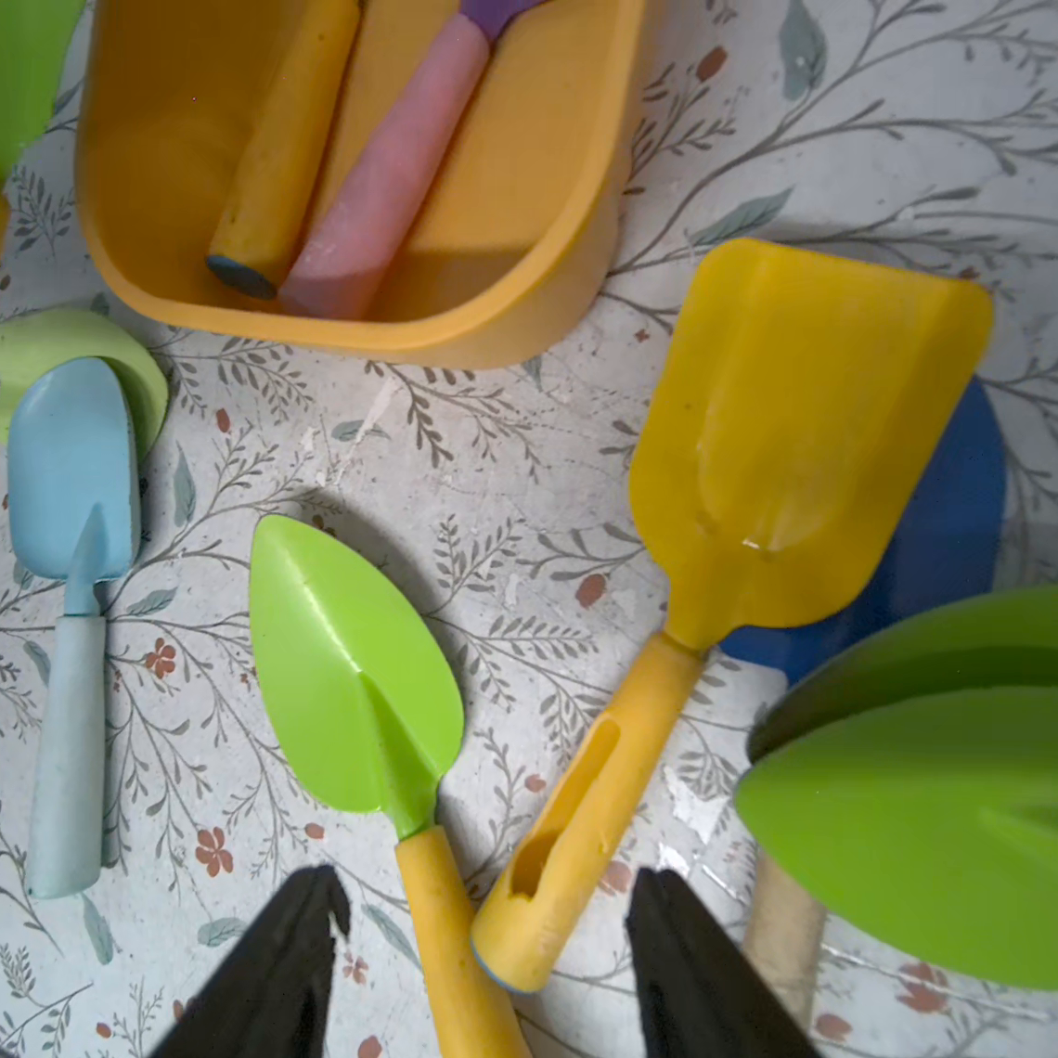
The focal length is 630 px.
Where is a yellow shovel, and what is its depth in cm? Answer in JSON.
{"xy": [823, 357], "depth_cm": 16.0}
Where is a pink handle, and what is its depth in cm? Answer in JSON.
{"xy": [359, 234], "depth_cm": 19.6}
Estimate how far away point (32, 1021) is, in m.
0.279
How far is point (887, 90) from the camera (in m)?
0.174
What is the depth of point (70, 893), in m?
0.246
